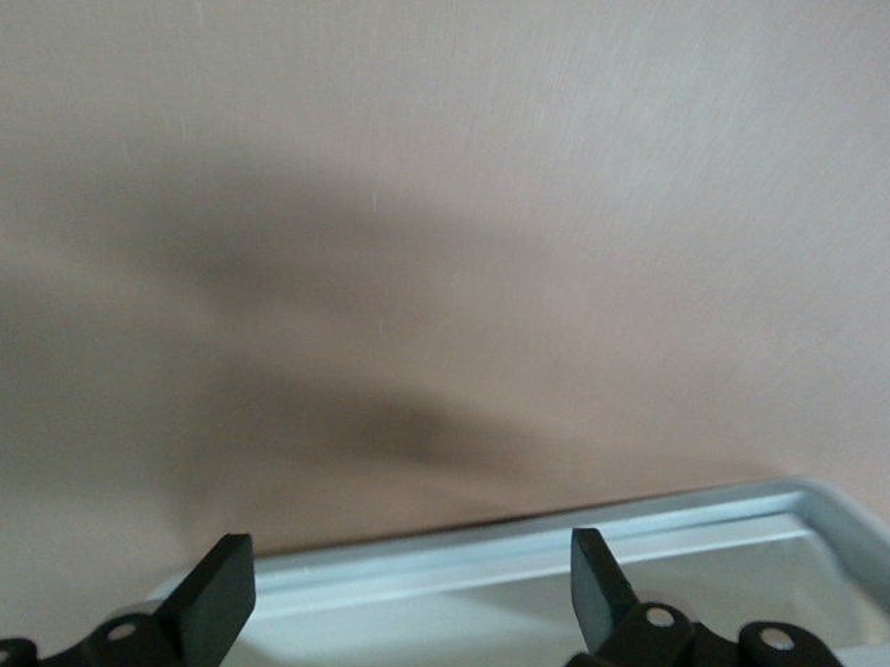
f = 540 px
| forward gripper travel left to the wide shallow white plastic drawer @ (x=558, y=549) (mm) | 52 |
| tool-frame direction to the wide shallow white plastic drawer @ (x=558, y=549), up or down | down |
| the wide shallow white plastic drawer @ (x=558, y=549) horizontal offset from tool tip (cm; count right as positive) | 5.5 |
